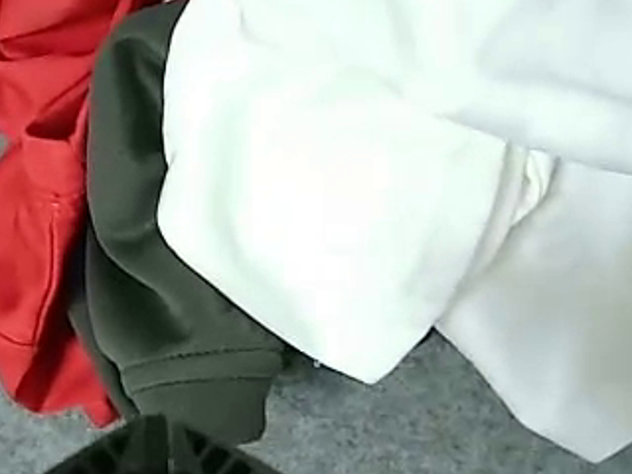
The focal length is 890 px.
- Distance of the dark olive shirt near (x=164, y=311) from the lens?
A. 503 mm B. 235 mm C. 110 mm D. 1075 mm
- B.
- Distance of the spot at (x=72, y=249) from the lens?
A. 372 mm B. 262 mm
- B.
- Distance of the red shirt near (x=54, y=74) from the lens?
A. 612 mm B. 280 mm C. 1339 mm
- B.
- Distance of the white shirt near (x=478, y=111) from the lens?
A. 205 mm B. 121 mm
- A.
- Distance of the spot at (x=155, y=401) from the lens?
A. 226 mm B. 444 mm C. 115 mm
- A.
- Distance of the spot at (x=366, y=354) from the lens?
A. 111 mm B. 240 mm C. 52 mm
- B.
